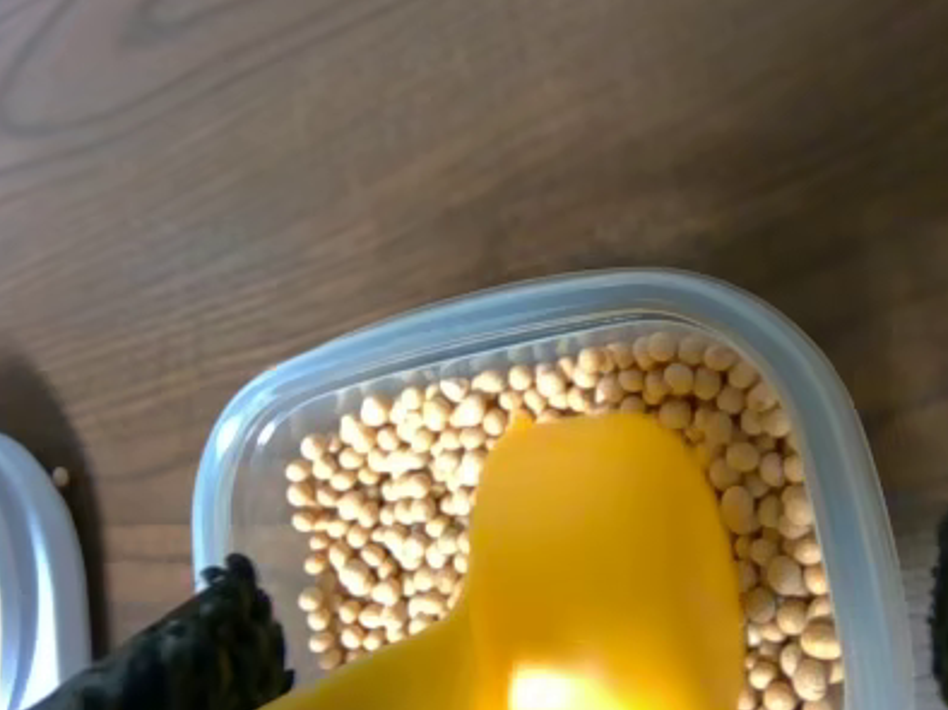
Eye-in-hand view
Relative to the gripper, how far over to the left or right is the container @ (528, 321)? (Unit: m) Just about 0.010 m left.
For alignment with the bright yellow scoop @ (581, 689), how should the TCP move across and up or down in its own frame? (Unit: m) You'd move 0.001 m right and 0.021 m down.
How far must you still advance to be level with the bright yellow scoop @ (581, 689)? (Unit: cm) Roughly 0.9 cm ahead of the tips.
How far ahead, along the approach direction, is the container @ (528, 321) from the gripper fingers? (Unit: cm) Around 7.6 cm to go.
